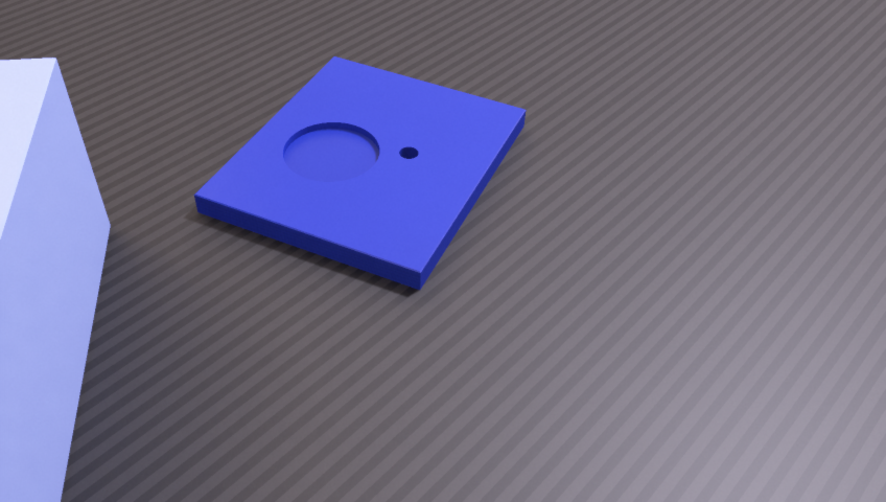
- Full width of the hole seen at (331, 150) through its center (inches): 1.9 inches
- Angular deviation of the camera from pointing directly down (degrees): 45 deg
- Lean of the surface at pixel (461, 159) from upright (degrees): 90 deg
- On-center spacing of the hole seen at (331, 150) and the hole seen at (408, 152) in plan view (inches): 1.5 inches
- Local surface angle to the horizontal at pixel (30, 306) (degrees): 90 deg
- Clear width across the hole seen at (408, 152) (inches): 0.4 inches
